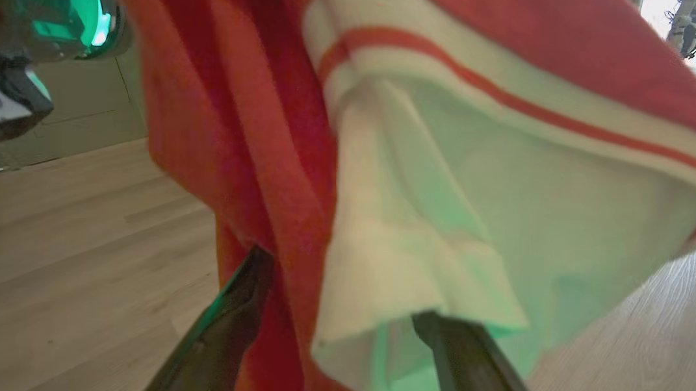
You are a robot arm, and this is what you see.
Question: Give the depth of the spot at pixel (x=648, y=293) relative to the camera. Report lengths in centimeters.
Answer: I'd say 78.3 cm.

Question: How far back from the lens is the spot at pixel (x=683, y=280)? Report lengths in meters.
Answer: Estimated at 0.818 m.

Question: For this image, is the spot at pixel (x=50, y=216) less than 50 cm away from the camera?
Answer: No.

